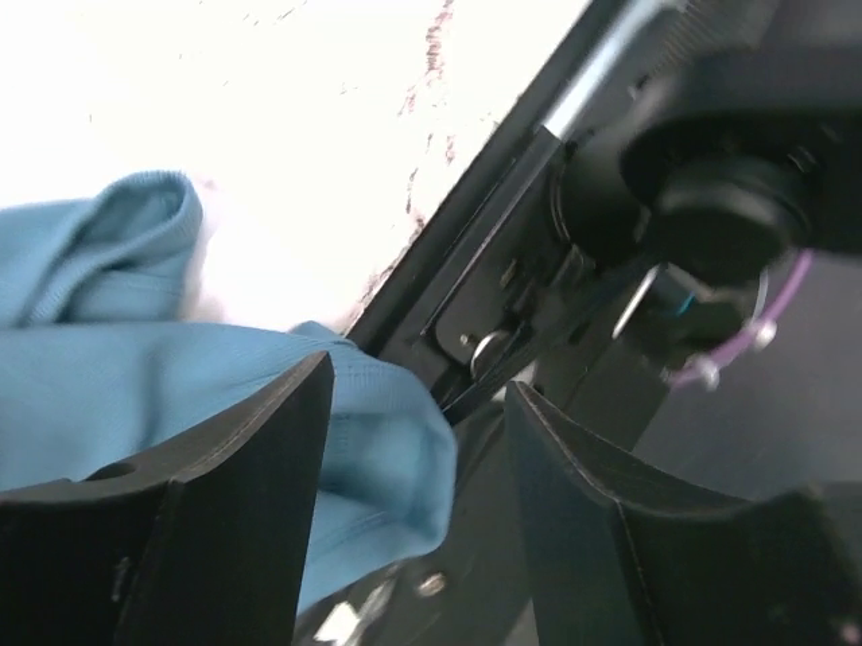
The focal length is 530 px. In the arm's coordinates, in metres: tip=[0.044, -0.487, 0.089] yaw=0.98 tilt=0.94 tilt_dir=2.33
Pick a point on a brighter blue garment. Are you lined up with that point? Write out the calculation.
Brighter blue garment: at (105, 377)
Going straight down, the gripper lands at: (381, 384)
Gap right in the picture ≈ -0.091 m
Gap up in the picture ≈ 0.004 m
Picture right, in the arm's axes = (cos(yaw), sin(yaw)) = (cos(0.98), sin(0.98)) = (0.557, 0.830)
Picture up, in the arm's axes = (-sin(yaw), cos(yaw)) = (-0.830, 0.557)
Move = gap right · picture right + gap up · picture up = -0.091 · (0.557, 0.830) + 0.004 · (-0.830, 0.557) = (-0.054, -0.073) m
Goal = tip + move = (0.044, -0.487) + (-0.054, -0.073) = (-0.010, -0.560) m
Distance to move = √((-0.054)² + (-0.073)²) = 0.091 m
Lined up (within 0.02 m)? 0.091 ≥ 0.02, so no
